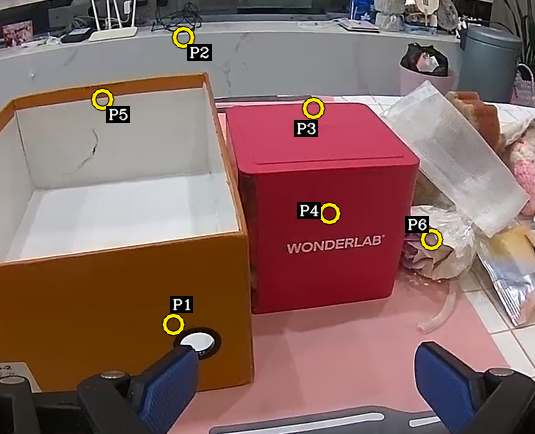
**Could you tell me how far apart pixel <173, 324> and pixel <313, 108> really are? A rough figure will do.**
198 mm.

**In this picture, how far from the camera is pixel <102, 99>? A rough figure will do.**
415 mm.

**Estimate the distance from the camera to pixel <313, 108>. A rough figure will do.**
347 mm.

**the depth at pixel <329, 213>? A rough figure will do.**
286 mm.

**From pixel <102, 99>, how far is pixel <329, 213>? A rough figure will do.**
259 mm.

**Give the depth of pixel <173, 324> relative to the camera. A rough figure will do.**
231 mm.

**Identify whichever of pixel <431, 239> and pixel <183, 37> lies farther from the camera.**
Pixel <183, 37>.

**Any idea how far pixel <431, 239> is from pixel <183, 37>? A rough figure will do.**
1547 mm.

